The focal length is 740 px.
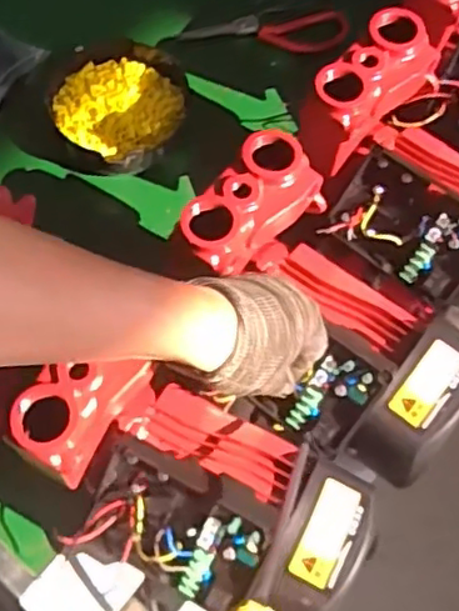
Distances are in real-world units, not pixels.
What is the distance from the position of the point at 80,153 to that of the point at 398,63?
0.310 m

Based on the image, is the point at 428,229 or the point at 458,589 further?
the point at 458,589

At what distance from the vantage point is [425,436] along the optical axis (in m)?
0.537

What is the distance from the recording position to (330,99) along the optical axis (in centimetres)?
55.1

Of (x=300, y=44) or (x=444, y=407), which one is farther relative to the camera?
(x=300, y=44)

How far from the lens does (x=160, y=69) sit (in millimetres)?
773

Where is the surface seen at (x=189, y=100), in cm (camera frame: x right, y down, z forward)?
(-4.2, -21.3, 75.9)

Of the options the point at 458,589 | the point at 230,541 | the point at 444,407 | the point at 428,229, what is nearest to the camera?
the point at 230,541

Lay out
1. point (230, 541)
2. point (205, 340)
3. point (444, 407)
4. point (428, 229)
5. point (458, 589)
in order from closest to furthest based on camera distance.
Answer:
point (205, 340) < point (230, 541) < point (444, 407) < point (428, 229) < point (458, 589)

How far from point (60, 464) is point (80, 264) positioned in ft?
0.460

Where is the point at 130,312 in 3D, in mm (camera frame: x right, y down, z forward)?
(-52, 4, 390)

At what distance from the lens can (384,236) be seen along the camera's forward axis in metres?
0.625

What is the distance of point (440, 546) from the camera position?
130.1cm

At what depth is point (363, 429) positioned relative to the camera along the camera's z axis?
1.808 ft

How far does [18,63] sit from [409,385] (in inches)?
19.70

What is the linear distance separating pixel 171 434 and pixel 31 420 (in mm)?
112

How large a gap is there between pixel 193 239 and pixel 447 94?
0.318m

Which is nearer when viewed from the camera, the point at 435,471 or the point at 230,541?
the point at 230,541

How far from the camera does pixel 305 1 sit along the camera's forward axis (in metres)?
0.835

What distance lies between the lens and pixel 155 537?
514 millimetres

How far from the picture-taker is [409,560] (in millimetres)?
1306

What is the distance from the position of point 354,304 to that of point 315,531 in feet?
0.580

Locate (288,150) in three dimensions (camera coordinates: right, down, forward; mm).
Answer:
(42, -113, 537)
